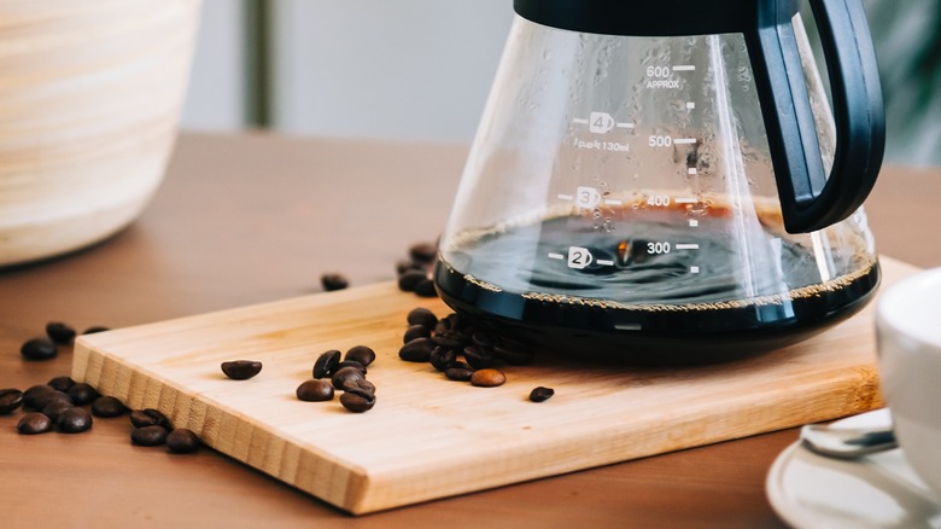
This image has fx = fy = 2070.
Q: length the dark coffee liquid please
A: 131mm
Q: What's the distance from my viewpoint to the metal spoon?
A: 537mm
